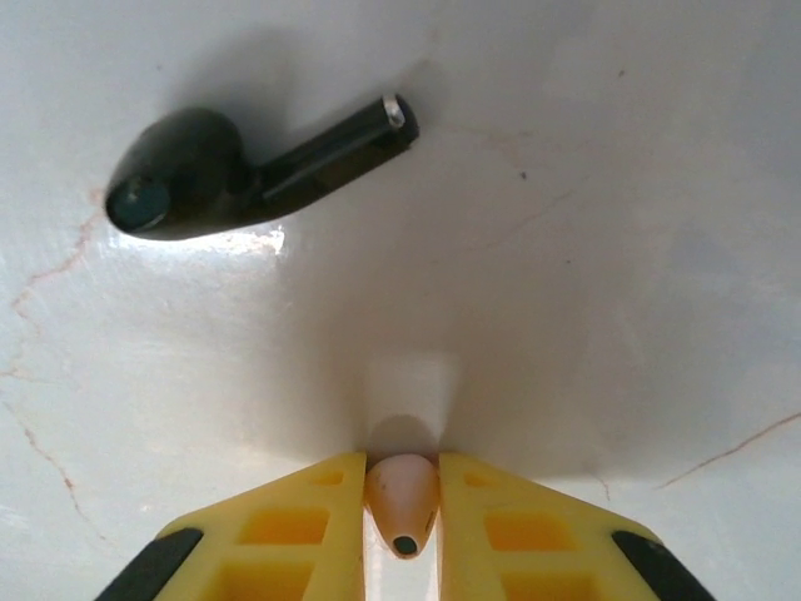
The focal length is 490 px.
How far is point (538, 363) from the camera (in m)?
0.076
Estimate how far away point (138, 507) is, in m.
0.112
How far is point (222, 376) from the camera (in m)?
0.083
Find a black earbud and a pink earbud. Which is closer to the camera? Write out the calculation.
Black earbud: at (207, 175), depth ≈ 5.0 cm
Pink earbud: at (401, 498), depth ≈ 8.2 cm
Depths: 5.0 < 8.2
Closer: black earbud
